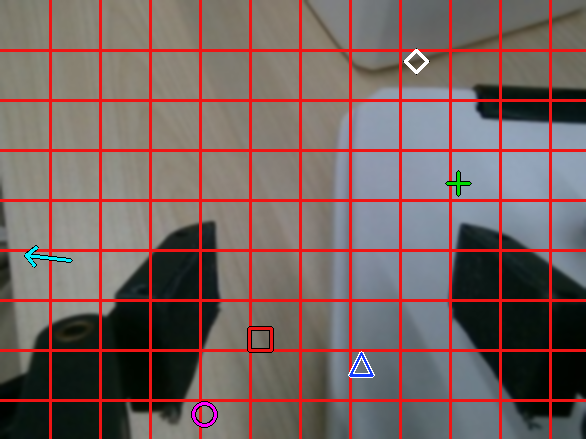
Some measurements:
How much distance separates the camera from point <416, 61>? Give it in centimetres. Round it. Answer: 21 cm
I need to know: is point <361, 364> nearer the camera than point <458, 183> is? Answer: yes
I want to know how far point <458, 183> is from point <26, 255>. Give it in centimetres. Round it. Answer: 17 cm
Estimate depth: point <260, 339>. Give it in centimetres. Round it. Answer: 15 cm
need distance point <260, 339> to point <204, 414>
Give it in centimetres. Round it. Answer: 3 cm
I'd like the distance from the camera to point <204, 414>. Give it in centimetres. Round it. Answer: 14 cm
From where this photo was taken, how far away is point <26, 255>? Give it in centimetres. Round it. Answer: 16 cm
